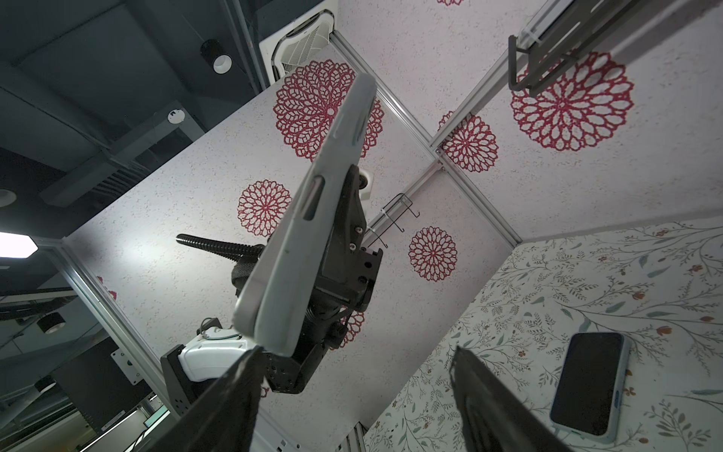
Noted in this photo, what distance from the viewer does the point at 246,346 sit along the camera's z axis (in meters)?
0.35

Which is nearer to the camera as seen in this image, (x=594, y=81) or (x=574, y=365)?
(x=574, y=365)

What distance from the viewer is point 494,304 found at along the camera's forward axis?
2.201 ft

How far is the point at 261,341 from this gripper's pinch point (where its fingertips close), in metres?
0.04

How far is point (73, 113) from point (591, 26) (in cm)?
334.0

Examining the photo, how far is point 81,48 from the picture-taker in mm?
2051

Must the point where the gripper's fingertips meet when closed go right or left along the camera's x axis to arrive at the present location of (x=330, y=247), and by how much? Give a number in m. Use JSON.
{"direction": "left", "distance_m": 0.021}

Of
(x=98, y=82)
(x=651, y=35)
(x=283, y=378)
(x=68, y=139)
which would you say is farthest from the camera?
(x=98, y=82)

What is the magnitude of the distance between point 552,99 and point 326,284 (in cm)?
61.3

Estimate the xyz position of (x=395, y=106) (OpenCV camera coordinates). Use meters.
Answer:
(0.129, -0.377, 0.900)

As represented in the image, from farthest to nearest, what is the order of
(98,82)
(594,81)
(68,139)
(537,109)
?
(98,82) → (68,139) → (537,109) → (594,81)

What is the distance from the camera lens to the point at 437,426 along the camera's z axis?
0.50 m

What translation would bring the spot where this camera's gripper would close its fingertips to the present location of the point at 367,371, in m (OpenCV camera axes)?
(0.025, 0.374, 0.662)

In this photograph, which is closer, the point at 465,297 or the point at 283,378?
the point at 283,378

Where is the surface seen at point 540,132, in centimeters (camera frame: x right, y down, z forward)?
(42.4, -19.1, 59.2)

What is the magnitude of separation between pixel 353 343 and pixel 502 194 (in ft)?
2.09

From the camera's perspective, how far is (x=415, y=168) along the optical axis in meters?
0.89

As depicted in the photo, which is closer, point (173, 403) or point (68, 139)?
point (173, 403)

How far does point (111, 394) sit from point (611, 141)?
1.36 meters

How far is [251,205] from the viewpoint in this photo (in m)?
0.79

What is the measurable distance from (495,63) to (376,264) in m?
0.54

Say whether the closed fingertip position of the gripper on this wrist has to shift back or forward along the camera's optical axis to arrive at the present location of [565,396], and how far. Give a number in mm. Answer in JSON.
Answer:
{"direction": "forward", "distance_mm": 266}

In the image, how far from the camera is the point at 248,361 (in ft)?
0.28

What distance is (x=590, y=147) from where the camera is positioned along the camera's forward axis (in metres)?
0.53

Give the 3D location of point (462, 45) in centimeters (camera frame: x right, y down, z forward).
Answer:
(24.4, -38.8, 59.8)

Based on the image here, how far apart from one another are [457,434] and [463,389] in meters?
0.50

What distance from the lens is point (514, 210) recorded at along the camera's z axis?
0.80 meters
